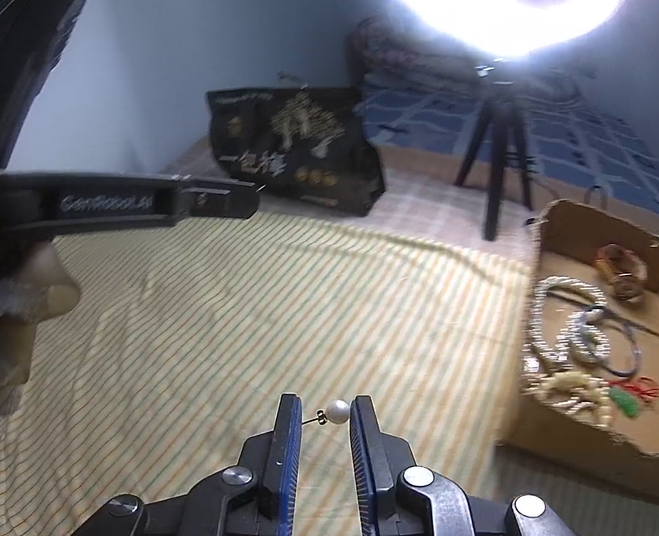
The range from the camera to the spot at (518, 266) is 0.338 m.
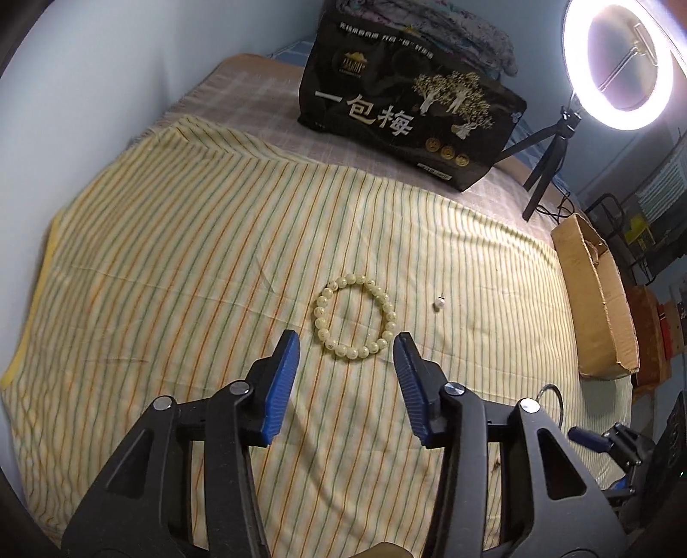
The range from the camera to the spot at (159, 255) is 0.156 m.
